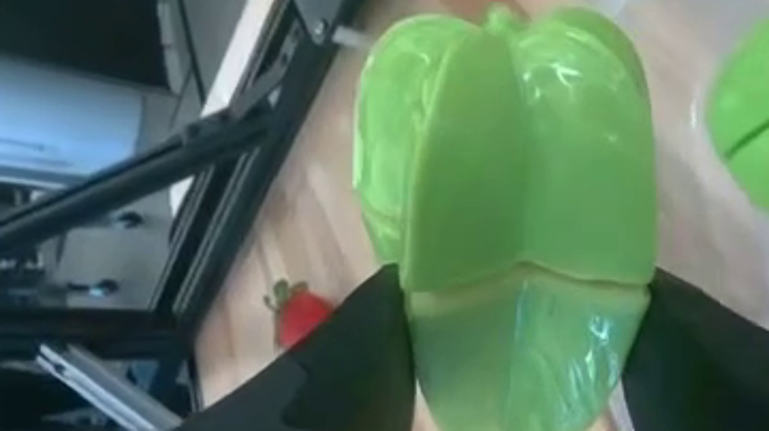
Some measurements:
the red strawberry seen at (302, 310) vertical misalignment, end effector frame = down 5.6 in
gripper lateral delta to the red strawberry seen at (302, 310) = left 3.5 in
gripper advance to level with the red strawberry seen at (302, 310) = 8.7 in
